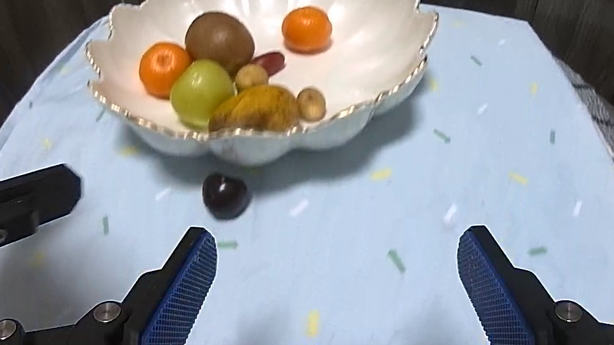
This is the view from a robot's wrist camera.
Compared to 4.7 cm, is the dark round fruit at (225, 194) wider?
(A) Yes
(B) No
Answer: (B)
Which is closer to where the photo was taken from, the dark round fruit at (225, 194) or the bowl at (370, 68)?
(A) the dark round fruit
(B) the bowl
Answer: (A)
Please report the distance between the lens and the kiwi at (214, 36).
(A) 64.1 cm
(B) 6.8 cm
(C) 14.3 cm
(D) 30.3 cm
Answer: (D)
